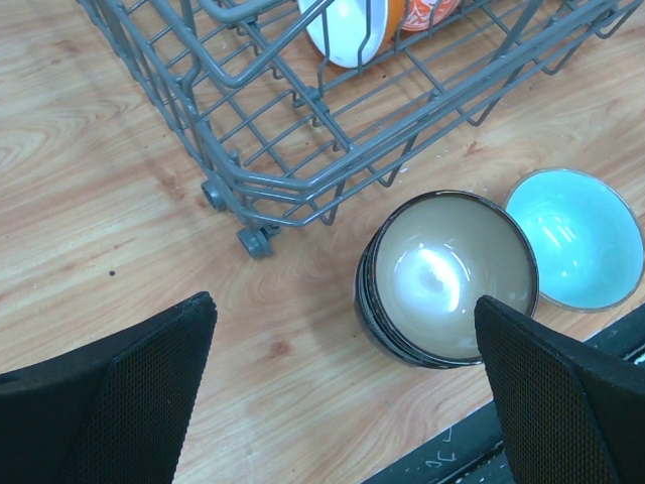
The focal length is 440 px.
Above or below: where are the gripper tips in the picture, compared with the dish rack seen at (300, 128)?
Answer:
Below.
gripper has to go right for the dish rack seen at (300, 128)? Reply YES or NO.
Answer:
NO.
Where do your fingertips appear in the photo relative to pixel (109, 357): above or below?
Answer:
Above.
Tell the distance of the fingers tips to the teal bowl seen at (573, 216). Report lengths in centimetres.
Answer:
Approx. 29.8cm.
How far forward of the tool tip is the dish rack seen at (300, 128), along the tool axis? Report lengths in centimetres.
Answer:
Approx. 26.5cm.
